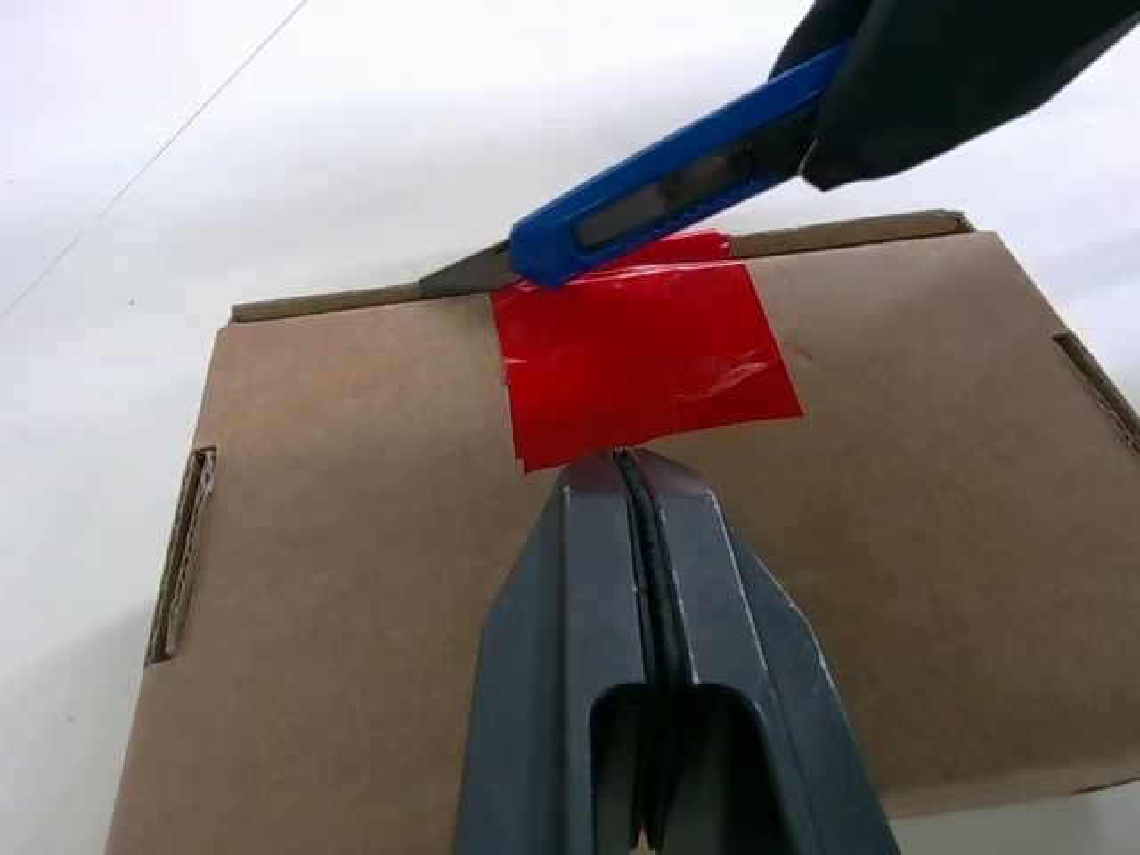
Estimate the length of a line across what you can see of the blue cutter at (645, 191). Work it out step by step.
Actual size: about 1.4 cm
Edge pixels: (629, 161), (669, 234)
Size in pixels = sqrt((669 - 629)^2 + (234 - 161)^2) = 83 px
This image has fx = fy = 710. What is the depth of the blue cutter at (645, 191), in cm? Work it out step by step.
Depth = focal length * actual size / size in pixels = 710 * 1.4 / 83 = 12.0 cm
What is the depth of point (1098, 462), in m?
0.106
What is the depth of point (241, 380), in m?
0.127
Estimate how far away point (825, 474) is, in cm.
11.1
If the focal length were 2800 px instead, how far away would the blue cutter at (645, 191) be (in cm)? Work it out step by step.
Depth = focal length * actual size / size in pixels = 2800 * 1.4 / 83 = 47.2 cm
